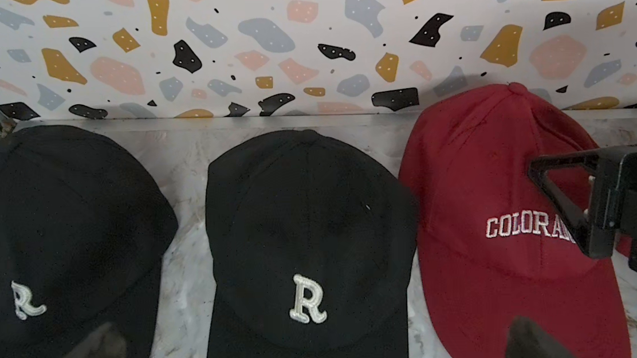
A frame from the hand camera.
Measured left/right from the fingertips, the black cap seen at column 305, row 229 sits 0.2 inches left.
Measured along the approach axis, the fingertips are short of the black cap by 6.2 inches.
